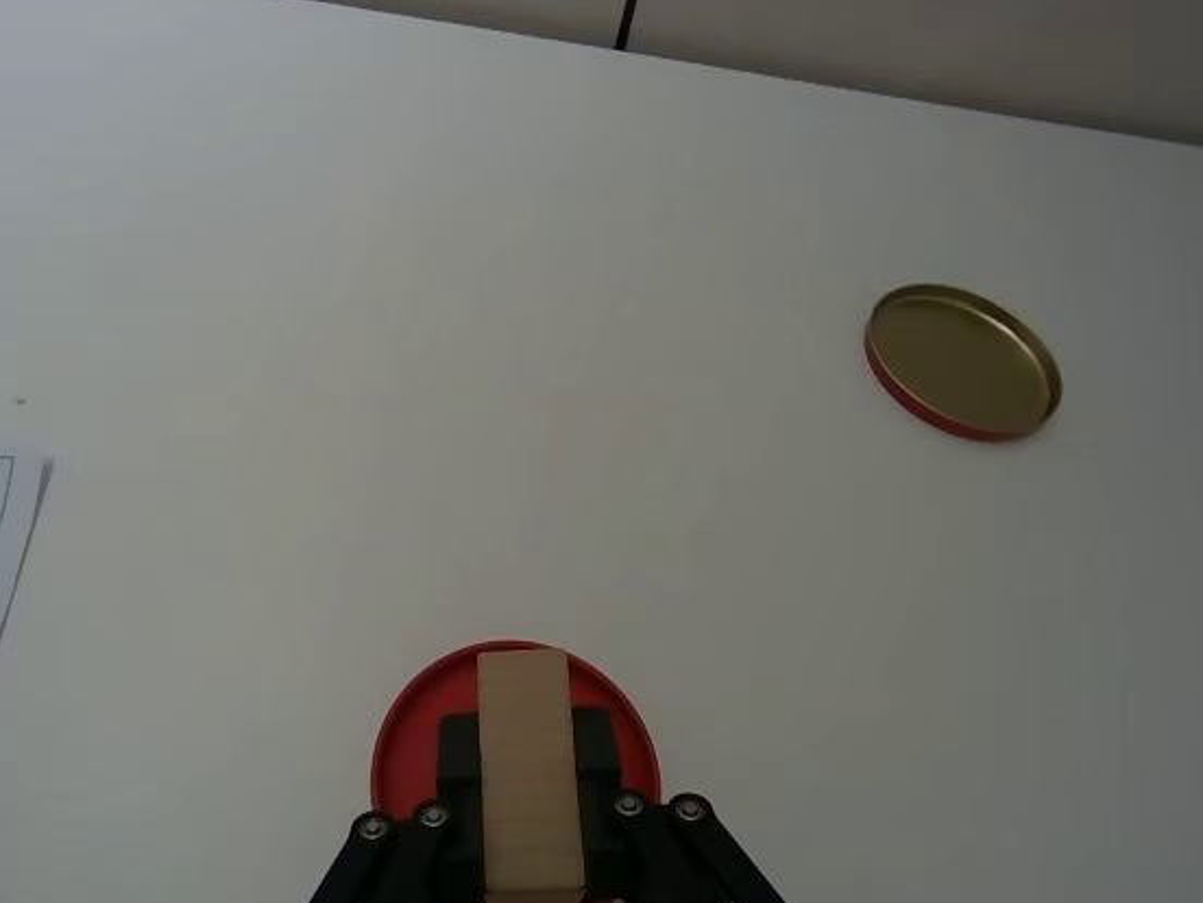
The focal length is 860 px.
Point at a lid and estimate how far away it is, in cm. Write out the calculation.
Pixel: (962, 360)
Edge pixels: (874, 305), (1046, 420)
Span in pixels = √((1046 - 874)² + (420 - 305)²) = 207 px
Real span ≈ 6.9 cm
Depth = focal length × real span / span in pixels = 860 × 6.9 / 207 = 28.7 cm
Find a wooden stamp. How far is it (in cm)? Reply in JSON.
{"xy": [528, 747], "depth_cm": 15.3}
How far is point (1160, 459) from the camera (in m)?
0.291
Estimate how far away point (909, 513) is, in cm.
26.2
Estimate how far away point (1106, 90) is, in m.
0.396
